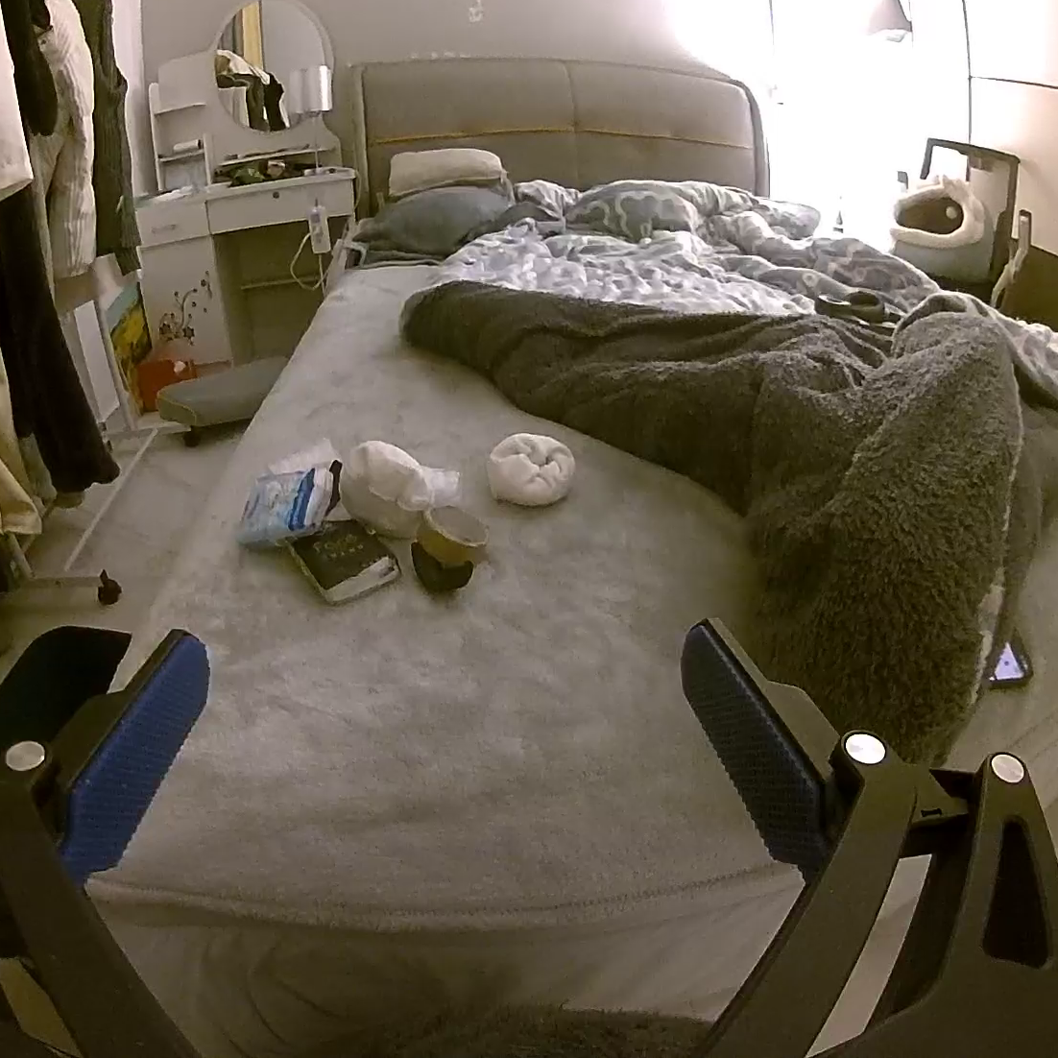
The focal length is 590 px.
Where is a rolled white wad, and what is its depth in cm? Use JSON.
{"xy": [530, 467], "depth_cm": 43.7}
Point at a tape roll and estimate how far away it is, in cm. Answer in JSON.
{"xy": [449, 545], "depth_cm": 37.1}
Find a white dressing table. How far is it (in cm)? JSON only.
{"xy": [244, 223], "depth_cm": 171.8}
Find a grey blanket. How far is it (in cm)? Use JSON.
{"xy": [829, 407], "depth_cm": 30.1}
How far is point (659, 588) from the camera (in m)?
0.354
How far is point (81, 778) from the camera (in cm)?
6.1
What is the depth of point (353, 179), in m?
1.710
